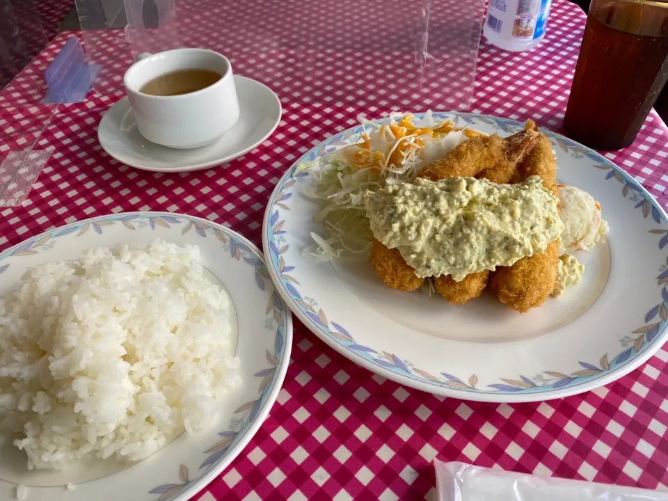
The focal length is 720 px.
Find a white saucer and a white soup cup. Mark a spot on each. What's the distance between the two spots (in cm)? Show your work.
White saucer: pixel (193, 158), depth ≈ 57.1 cm
White soup cup: pixel (183, 108), depth ≈ 53.6 cm
Difference in the image plane ≈ 3.3 cm
Depth difference = 57.1 - 53.6 = 3.5 cm
Distance = sqrt(difference in the image plane^2 + depth difference^2) = sqrt(3.3^2 + 3.5^2) = 4.8 cm
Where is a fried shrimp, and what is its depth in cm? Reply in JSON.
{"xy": [496, 170], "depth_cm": 48.2}
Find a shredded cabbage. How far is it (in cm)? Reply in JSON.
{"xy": [371, 175], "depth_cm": 53.7}
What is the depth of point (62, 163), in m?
0.596
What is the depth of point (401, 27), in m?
0.682
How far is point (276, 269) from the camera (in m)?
0.462
